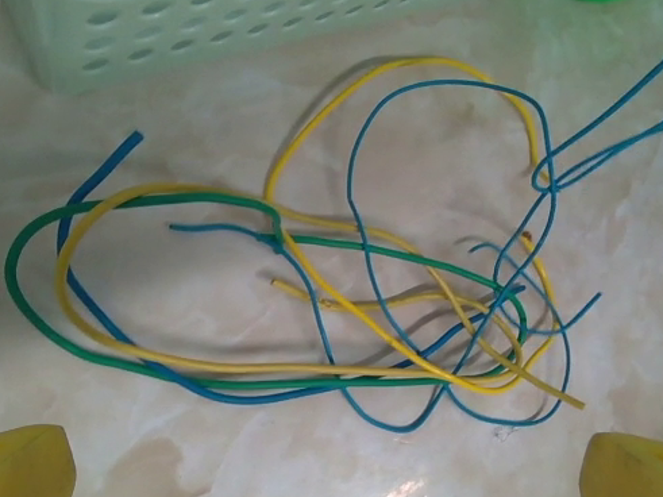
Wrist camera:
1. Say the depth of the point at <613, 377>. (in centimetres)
about 28.0 cm
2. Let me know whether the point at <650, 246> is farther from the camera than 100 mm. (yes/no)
yes
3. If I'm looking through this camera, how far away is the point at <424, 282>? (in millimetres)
about 236 mm
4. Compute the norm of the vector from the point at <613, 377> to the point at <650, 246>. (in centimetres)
about 8.5 cm
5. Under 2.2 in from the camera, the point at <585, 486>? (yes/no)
no
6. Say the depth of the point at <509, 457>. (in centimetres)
about 24.1 cm
